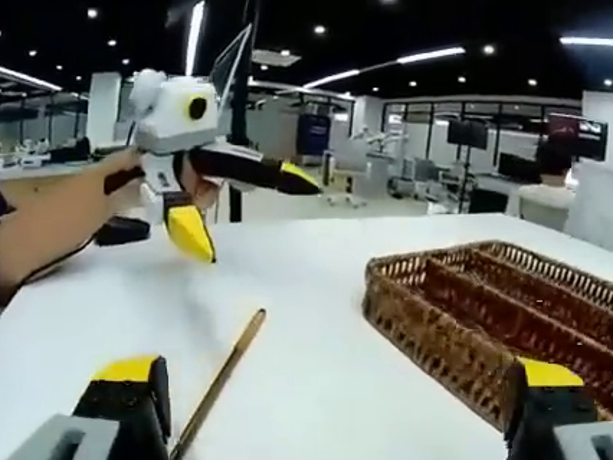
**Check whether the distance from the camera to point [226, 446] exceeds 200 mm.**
no

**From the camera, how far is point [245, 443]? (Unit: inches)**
Maybe 5.4 in.

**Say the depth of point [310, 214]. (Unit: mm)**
It's roughly 3620 mm from the lens.

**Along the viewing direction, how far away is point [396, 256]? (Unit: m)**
The depth is 0.293 m.

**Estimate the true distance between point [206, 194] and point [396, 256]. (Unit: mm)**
About 206 mm, straight-line.

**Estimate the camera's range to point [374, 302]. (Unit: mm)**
It's roughly 256 mm from the lens.

